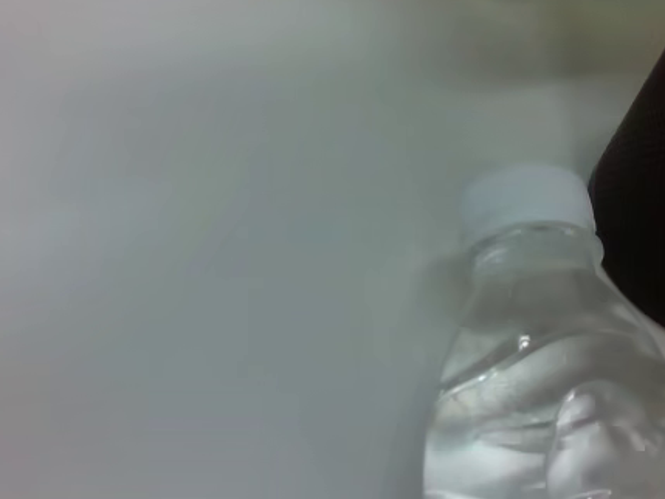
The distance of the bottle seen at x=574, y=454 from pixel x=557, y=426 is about 7 millimeters.
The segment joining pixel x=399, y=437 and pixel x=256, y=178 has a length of 83 millimeters.
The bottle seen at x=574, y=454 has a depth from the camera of 173 millimeters.
